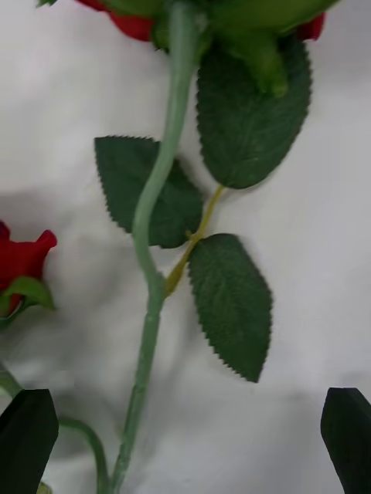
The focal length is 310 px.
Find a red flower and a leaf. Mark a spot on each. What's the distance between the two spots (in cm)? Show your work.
Red flower: at (13, 259), depth: about 12.5 cm
Leaf: at (233, 306), depth: about 11.1 cm
Offset across the image: about 9.0 cm
Depth offset = 12.5 - 11.1 = 1.4 cm
Total distance = sqrt(offset across the image^2 + depth offset^2) = sqrt(9.0^2 + 1.4^2) = 9.1 cm
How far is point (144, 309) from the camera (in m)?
0.13
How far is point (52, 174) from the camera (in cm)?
13.2
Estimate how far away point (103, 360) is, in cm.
13.3
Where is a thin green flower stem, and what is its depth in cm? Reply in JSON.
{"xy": [183, 23], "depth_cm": 8.4}
